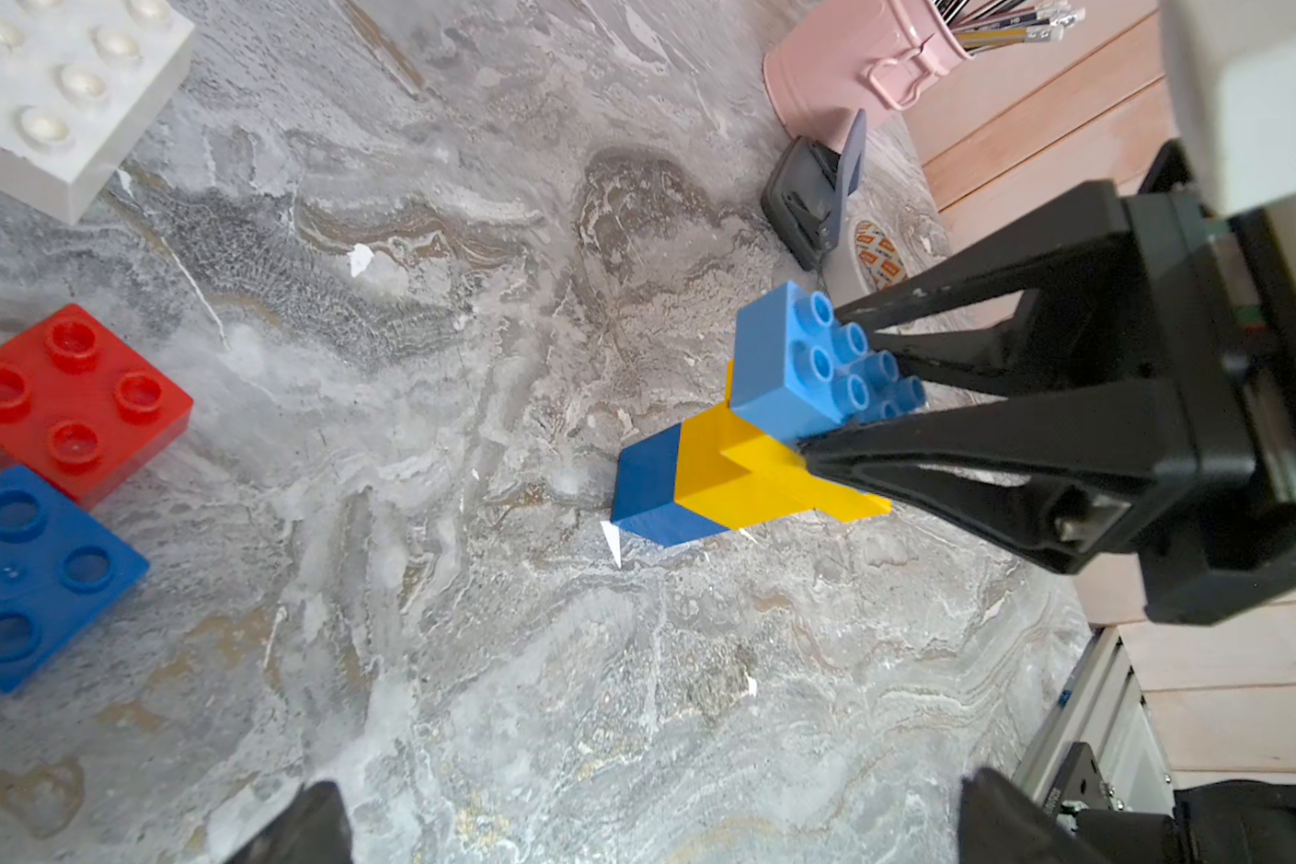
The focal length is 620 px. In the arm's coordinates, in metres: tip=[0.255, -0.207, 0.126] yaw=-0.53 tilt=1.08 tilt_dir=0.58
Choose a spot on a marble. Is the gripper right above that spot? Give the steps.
Marble: pixel (524, 620)
Going straight down, the gripper lands at: (398, 782)
Error right in the image ≈ 0.035 m
Error up in the image ≈ 0.046 m
Image right, in the arm's axes = (cos(yaw), sin(yaw)) = (cos(-0.53), sin(-0.53)) = (0.863, -0.506)
Image up, in the arm's axes = (-sin(yaw), cos(yaw)) = (0.506, 0.863)
Move = error right × image right + error up × image up = 0.035 × (0.863, -0.506) + 0.046 × (0.506, 0.863) = (0.053, 0.022) m
Goal = tip + move = (0.255, -0.207) + (0.053, 0.022) = (0.308, -0.185) m
Distance to move = √(0.053² + 0.022²) = 0.057 m
Lined up (within 0.02 m)? 0.057 ≥ 0.02, so no
